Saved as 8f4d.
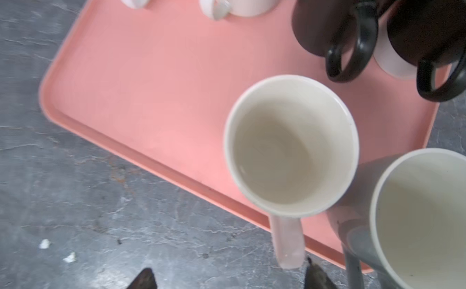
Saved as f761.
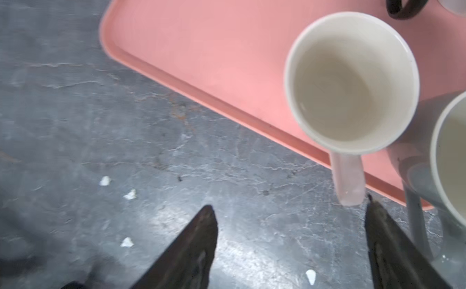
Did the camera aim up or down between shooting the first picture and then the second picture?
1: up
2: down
2: down
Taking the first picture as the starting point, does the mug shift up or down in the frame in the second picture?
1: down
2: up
2: up
